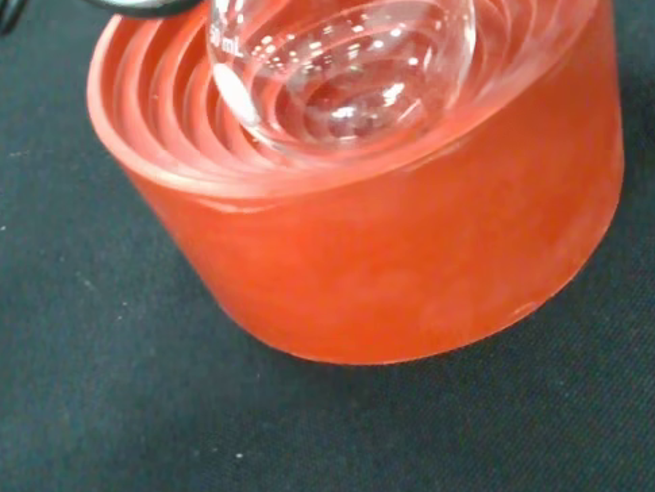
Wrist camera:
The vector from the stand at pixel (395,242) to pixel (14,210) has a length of 13 centimetres.
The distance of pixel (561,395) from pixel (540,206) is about 3 centimetres.
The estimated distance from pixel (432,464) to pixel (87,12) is 20 centimetres.
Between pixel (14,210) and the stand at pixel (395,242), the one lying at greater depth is pixel (14,210).
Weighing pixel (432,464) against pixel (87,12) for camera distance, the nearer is pixel (432,464).
